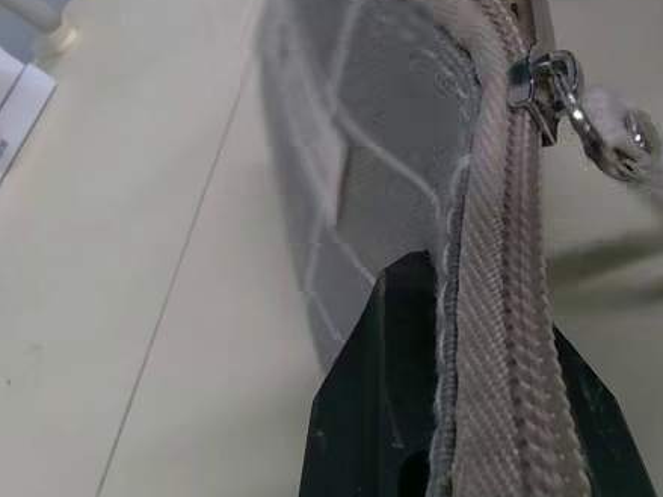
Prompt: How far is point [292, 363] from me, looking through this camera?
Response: Maybe 18.0 cm.

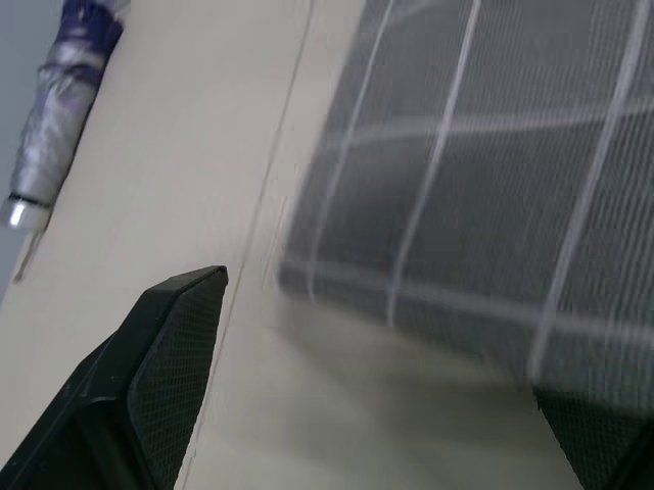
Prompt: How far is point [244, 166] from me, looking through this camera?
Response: Maybe 18.9 cm.

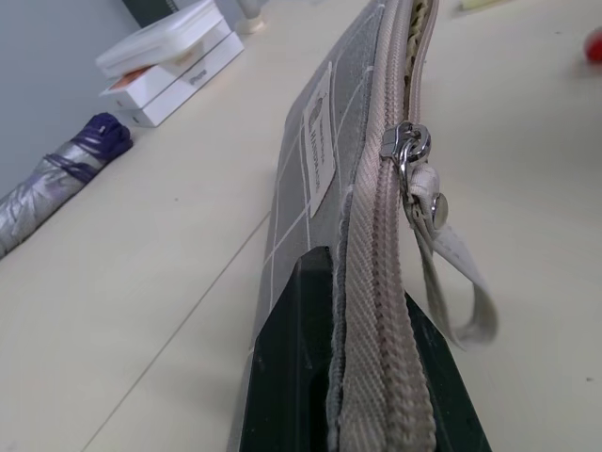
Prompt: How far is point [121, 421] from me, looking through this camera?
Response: Maybe 17.4 cm.

